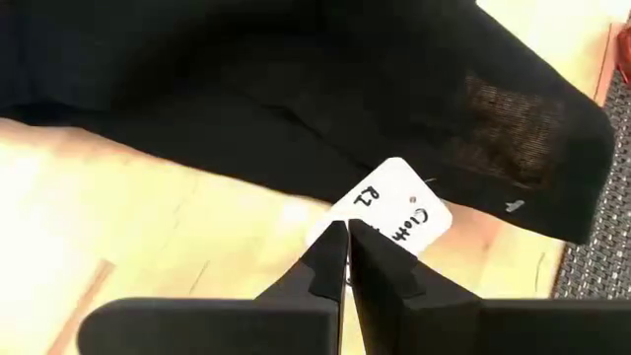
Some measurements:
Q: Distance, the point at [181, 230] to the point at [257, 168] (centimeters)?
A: Around 3.7 centimeters.
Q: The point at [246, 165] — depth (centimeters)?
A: Estimated at 12.7 centimeters.
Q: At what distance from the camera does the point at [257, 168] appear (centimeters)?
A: 12.7 centimeters or so.
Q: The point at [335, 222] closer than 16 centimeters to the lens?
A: Yes
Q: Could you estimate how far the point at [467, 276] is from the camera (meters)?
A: It's about 0.132 meters away.
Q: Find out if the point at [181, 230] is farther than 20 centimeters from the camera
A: No
